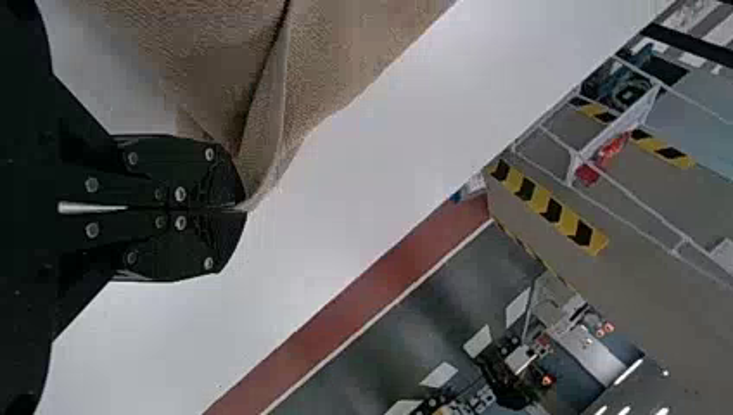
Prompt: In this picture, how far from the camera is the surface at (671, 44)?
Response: 68.1 in or so.

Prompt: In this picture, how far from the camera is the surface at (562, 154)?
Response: 83.5 in or so.

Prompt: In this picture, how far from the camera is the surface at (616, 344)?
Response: 398.9 in or so.

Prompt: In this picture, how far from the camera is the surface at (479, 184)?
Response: 82.9 in or so.

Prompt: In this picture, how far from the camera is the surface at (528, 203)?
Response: 82.6 in or so.

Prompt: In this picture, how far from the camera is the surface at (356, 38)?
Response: 9.8 in or so.

